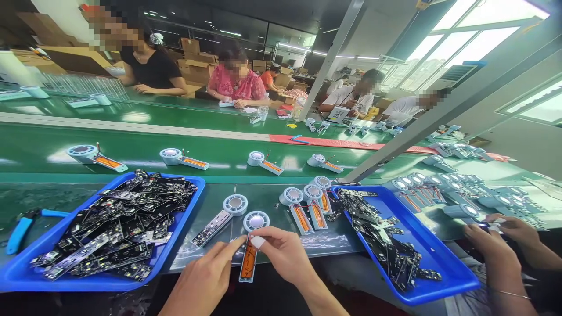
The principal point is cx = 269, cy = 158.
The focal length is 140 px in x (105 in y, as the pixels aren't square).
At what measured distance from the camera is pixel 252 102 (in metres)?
1.004

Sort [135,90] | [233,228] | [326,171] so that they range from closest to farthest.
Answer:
[233,228] < [326,171] < [135,90]

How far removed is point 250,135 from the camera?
73.5cm

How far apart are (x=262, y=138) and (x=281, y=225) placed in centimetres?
54.0

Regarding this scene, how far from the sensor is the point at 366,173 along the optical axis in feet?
1.604

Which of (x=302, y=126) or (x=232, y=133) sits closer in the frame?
(x=232, y=133)

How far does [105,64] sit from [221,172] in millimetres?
1989

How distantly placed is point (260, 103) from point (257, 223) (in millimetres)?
975

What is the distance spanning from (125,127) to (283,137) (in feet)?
2.105

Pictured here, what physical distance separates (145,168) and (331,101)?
1688mm

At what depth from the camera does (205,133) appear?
0.613 metres

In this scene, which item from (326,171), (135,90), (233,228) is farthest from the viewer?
(135,90)

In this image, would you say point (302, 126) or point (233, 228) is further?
point (302, 126)

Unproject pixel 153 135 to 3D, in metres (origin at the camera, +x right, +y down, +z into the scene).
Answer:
(-0.413, -0.108, 0.494)

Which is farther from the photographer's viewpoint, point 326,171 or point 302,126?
point 302,126

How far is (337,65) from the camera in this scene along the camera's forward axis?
4302 millimetres

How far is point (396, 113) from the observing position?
1.370 m

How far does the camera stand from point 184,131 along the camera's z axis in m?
0.590

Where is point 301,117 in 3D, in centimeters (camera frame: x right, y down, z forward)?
(23.4, -39.8, 101.7)

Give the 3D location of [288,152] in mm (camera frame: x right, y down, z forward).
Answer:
(164, -71, 1183)

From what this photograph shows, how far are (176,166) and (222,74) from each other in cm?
93.8

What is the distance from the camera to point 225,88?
1036mm

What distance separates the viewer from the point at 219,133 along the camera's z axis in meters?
0.649
